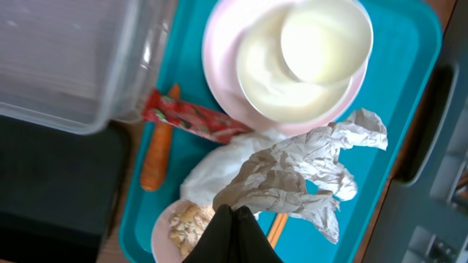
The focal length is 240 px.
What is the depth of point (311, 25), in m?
0.187
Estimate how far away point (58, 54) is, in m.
0.272
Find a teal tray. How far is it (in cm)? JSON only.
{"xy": [405, 21], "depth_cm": 27.8}
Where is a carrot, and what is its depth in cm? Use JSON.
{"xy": [151, 177], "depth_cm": 27.0}
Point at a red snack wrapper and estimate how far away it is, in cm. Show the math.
Location: (199, 120)
Endpoints: (147, 103), (235, 135)
Span in pixels = sqrt((235 - 147)^2 + (135 - 103)^2) = 94 px
True span ≈ 9.0 cm
Depth = focal length * true span / span in pixels = 240 * 9.0 / 94 = 23.0 cm
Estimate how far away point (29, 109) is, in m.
0.202
